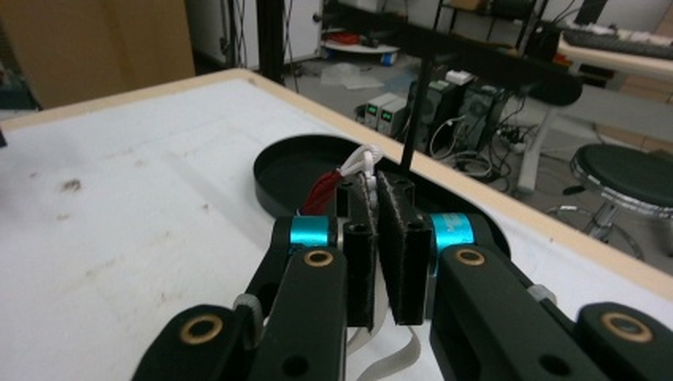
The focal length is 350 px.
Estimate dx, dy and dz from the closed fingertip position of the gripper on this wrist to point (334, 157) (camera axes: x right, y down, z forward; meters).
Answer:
(-0.011, -0.050, 0.357)

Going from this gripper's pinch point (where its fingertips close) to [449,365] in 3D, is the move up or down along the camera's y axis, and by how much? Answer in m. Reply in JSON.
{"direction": "down", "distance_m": 0.029}

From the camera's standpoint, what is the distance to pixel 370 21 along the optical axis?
322mm

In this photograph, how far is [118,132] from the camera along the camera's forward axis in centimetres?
48.3

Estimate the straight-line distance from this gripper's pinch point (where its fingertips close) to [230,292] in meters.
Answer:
0.221

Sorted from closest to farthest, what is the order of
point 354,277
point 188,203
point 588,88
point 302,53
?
point 354,277, point 188,203, point 588,88, point 302,53

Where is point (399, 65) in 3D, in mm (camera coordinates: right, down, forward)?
(527, -1037, 2877)

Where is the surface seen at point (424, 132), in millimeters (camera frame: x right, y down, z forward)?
(426, -277, 1661)

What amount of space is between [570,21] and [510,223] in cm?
147.3

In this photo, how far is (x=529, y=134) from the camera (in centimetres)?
195.6

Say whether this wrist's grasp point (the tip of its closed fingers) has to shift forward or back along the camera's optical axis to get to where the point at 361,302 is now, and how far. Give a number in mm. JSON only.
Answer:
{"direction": "back", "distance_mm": 29}

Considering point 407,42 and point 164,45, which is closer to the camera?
point 407,42

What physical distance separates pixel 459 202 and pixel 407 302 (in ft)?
1.050

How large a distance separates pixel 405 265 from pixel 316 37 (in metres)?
2.685

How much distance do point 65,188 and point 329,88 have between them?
2.126m

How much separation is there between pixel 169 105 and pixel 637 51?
1406 mm

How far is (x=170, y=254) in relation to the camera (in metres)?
0.320

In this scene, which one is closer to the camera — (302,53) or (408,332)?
(408,332)

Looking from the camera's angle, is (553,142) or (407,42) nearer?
(407,42)

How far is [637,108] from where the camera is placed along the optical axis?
1.455m

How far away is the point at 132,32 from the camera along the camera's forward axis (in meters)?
1.666

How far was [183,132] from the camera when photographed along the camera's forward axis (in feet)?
1.631

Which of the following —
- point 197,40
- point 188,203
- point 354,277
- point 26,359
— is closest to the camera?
point 354,277

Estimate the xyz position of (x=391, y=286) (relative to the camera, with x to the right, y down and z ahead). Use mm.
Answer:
(14, 25, 88)

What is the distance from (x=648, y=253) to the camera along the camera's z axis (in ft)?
4.349

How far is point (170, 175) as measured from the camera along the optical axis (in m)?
0.416

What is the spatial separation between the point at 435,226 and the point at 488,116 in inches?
69.24
